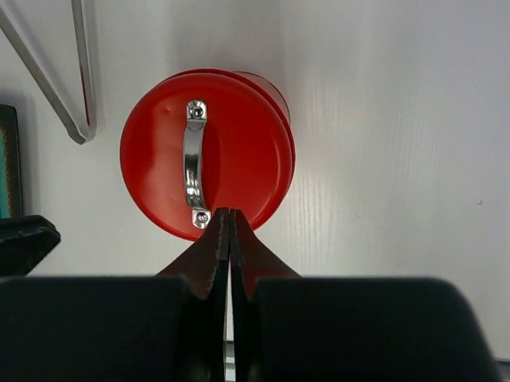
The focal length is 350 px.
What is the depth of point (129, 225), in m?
0.415
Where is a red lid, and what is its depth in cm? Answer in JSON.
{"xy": [248, 154], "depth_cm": 20.3}
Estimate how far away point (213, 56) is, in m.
0.348
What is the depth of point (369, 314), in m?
0.031
